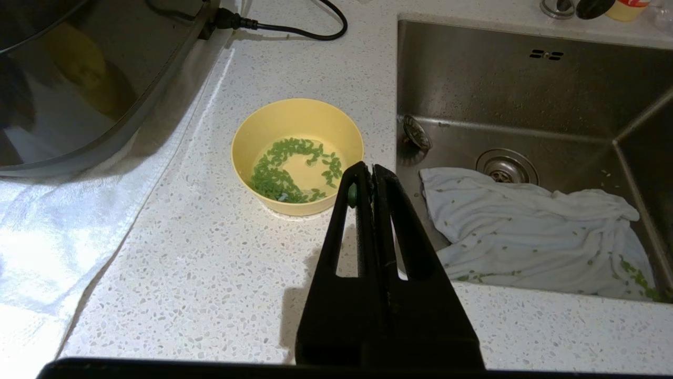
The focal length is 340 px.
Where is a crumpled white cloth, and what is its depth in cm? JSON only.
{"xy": [531, 232], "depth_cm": 51.1}
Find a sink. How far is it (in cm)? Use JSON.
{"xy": [515, 106], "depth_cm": 57.1}
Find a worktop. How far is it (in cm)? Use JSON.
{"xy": [221, 274], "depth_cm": 27.8}
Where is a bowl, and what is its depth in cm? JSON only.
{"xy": [298, 156], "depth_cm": 32.8}
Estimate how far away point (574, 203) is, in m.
0.534
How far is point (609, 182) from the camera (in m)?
0.576
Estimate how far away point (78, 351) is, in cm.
24.3
